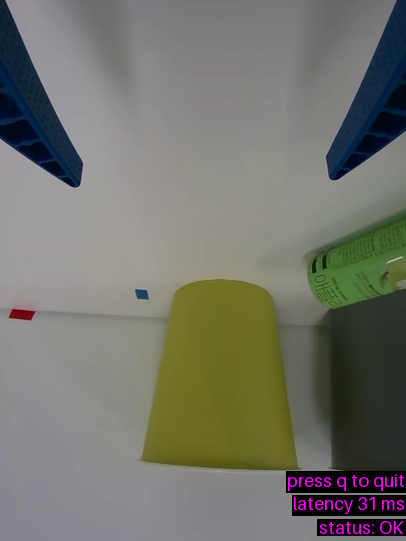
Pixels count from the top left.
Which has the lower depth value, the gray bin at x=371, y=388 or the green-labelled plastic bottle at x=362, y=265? green-labelled plastic bottle
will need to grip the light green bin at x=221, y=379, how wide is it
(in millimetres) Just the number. 166
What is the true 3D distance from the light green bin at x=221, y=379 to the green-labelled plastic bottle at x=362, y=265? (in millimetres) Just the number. 202
